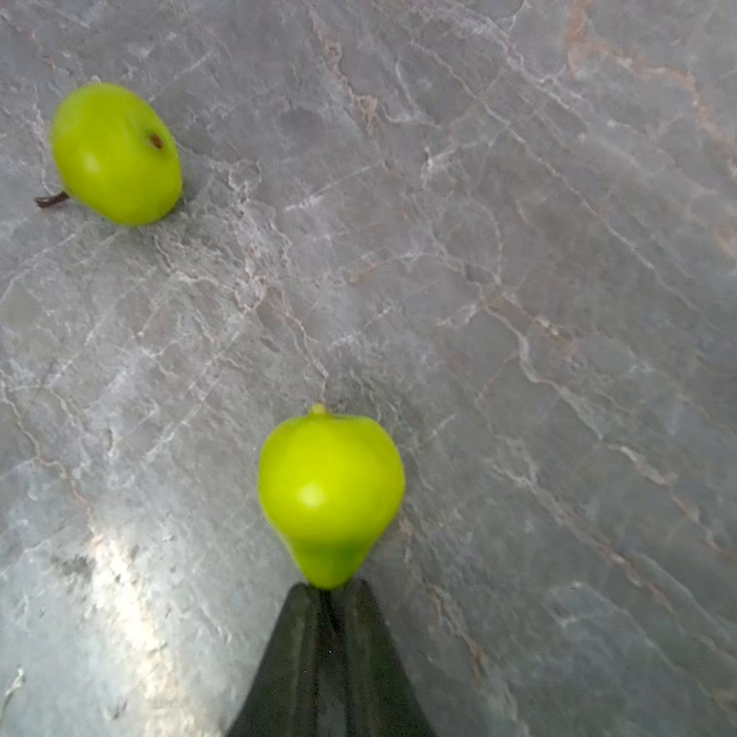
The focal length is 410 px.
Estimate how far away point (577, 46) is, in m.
0.132
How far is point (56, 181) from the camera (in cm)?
13.0
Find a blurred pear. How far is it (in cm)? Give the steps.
Position in the image: (330, 497)
Edges: (274, 528), (397, 449)
Size in pixels = √((397 − 274)² + (528 − 449)²) = 146 px
Real size ≈ 3.0 cm
Depth = focal length × real size ÷ size in pixels = 410 × 3.0 ÷ 146 = 8.4 cm
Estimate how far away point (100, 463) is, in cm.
10.9
